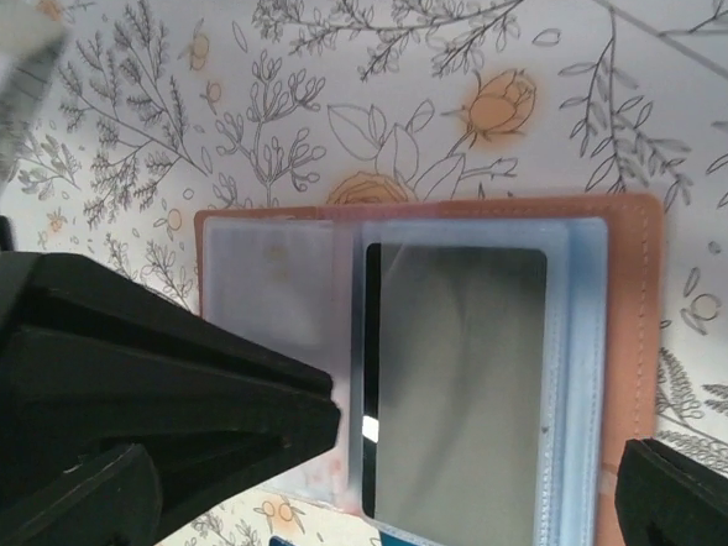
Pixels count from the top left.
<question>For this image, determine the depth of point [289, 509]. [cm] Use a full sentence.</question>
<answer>In camera coordinates, point [289, 509] has a depth of 19.8 cm.</answer>
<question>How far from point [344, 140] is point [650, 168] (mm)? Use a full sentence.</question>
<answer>The distance from point [650, 168] to point [344, 140] is 92 mm.</answer>
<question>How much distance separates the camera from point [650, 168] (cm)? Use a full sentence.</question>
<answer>The camera is separated from point [650, 168] by 12.6 cm.</answer>
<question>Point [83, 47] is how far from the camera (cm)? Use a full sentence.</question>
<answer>Seen from the camera, point [83, 47] lies at a depth of 25.6 cm.</answer>
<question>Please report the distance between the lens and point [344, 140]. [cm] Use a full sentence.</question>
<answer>The estimated depth of point [344, 140] from the camera is 17.6 cm.</answer>
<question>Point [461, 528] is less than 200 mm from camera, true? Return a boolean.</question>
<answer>True</answer>
